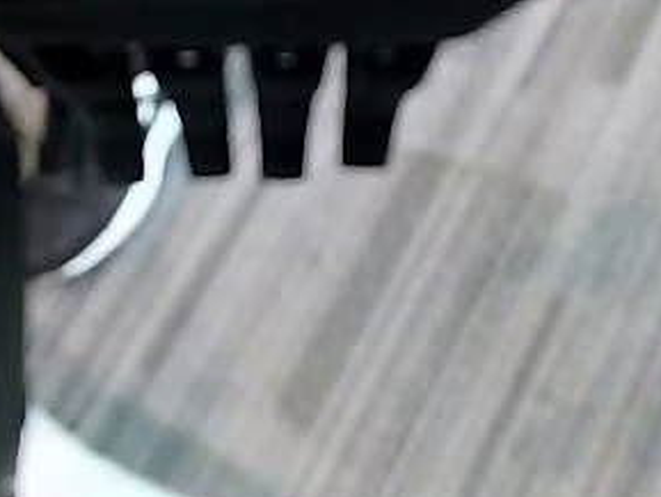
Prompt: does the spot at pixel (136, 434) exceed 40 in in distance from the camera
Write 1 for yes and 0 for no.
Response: 0

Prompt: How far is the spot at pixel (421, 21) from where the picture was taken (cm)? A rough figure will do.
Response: 8 cm

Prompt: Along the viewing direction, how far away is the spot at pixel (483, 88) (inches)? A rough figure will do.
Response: 21 in

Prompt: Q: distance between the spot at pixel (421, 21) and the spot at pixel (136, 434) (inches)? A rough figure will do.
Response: 19 in

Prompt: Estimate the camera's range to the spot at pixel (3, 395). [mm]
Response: 92 mm

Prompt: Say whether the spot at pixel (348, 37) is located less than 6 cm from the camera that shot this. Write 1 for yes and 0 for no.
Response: 0

